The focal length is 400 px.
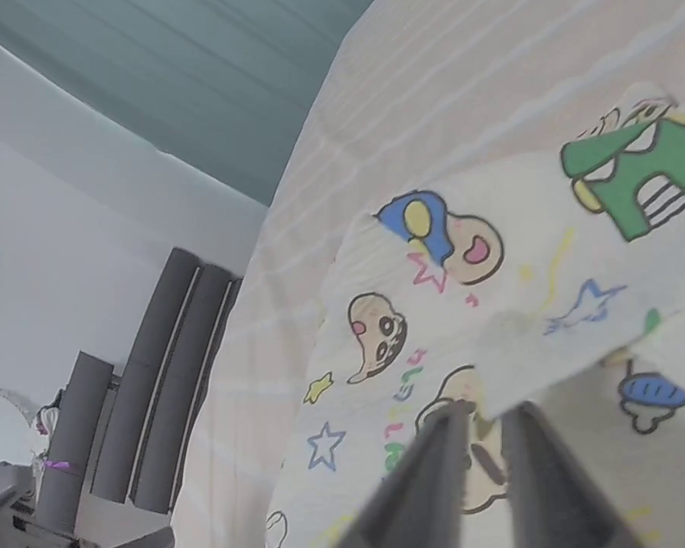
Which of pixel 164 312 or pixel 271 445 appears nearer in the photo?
pixel 271 445

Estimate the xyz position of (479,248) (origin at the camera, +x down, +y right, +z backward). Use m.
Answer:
(-0.008, 0.046, -0.128)

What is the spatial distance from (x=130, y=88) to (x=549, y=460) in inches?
89.55

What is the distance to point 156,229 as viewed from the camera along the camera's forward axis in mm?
2045

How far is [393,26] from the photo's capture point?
64.0cm

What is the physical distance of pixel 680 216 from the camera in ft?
0.228

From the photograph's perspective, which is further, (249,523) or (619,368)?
(249,523)

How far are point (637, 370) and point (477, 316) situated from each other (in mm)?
65

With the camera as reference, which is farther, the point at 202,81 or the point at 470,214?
the point at 202,81

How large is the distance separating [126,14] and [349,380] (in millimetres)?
1967

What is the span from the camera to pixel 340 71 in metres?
0.855

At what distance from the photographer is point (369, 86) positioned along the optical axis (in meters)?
0.561

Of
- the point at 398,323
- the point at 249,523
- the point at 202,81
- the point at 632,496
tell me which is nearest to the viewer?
the point at 632,496

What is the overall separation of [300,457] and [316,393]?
35mm

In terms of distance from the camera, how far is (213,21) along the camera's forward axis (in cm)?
146.8

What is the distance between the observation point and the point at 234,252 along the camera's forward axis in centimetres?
223.5

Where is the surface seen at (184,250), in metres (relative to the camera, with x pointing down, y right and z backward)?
(-0.099, -0.822, -2.100)

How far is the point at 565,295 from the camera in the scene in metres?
0.095

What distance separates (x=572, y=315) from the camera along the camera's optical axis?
8.9 cm

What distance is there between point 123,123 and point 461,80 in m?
2.253

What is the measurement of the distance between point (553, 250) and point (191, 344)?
2.010m

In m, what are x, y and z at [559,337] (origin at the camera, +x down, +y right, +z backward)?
(0.017, 0.051, -0.087)

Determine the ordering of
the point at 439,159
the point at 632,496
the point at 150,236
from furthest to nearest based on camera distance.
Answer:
the point at 150,236 > the point at 439,159 > the point at 632,496
